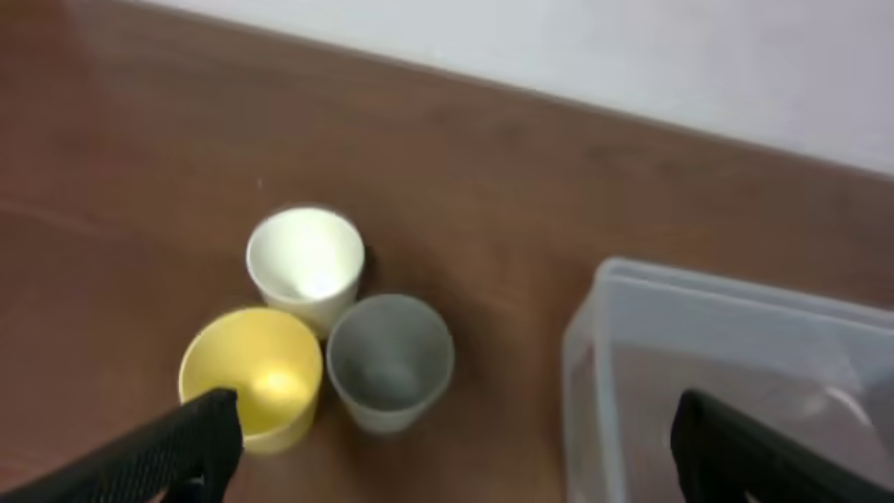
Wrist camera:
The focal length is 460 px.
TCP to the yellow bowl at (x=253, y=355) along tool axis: 17 centimeters.
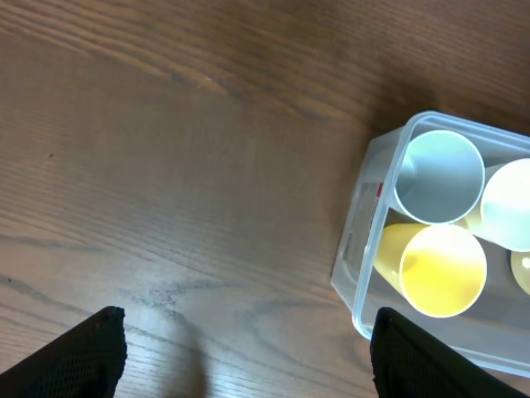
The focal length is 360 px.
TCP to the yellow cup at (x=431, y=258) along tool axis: 20 centimeters.
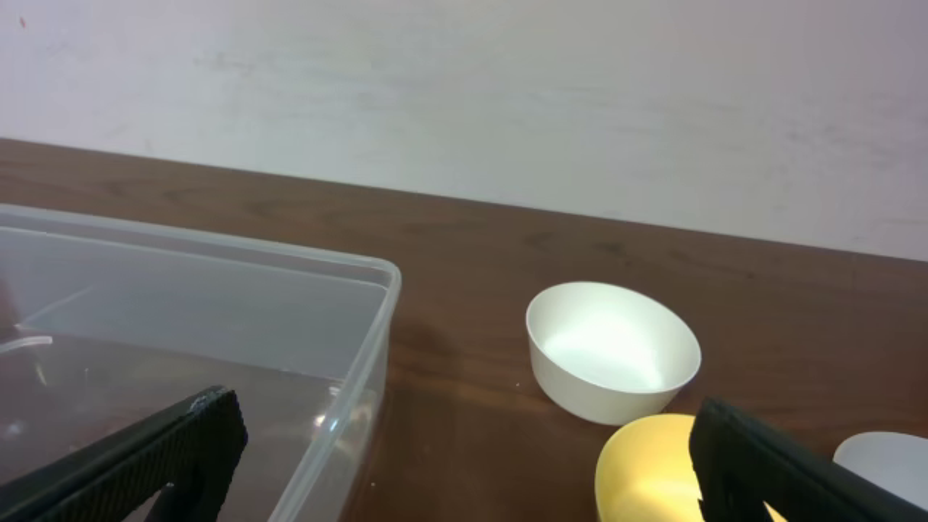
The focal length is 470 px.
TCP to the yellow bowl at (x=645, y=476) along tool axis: 12 centimeters.
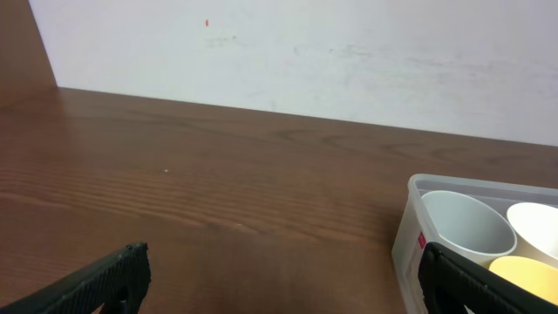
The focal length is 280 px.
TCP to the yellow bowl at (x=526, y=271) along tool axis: 8 centimeters.
